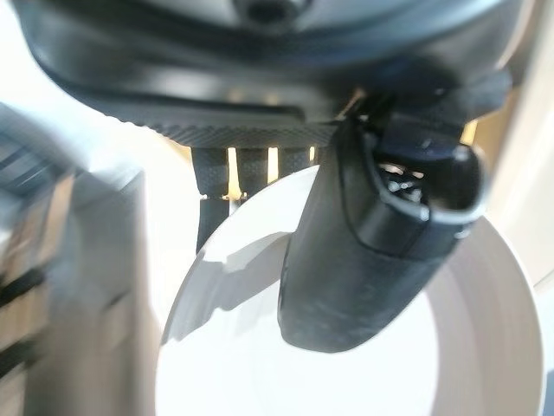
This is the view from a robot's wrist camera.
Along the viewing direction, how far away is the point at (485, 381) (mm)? About 134 millimeters from the camera.
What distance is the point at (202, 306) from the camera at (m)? Somewhere near 0.107 meters.
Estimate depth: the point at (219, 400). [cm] It's roughly 11.3 centimeters from the lens.
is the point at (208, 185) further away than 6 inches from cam nope
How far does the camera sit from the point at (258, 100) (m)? The point at (258, 100) sits about 0.056 meters away.
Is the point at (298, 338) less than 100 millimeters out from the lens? yep
